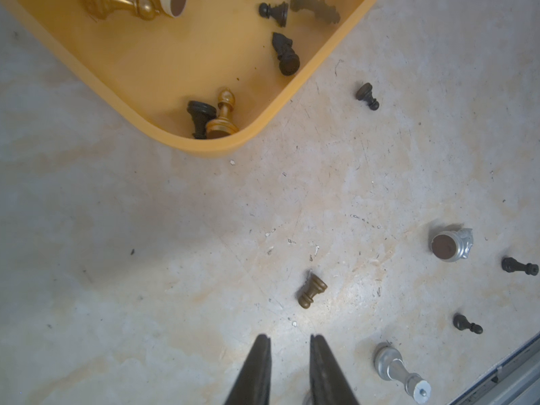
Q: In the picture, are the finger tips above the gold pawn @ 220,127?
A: No.
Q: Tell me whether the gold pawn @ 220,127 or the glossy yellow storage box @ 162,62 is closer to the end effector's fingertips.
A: The gold pawn.
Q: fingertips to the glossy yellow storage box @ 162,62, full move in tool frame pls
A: Left by 3.6 inches, up by 4.1 inches, forward by 5.5 inches.
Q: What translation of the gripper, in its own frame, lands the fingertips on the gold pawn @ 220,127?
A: Left by 1.7 inches, up by 2.5 inches, forward by 4.3 inches.
